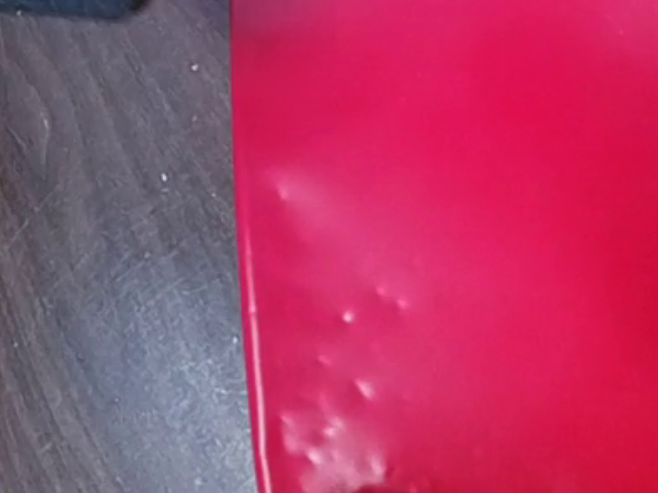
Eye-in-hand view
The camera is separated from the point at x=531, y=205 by 10 cm.
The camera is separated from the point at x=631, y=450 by 8 cm.
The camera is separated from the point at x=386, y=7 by 12 cm.
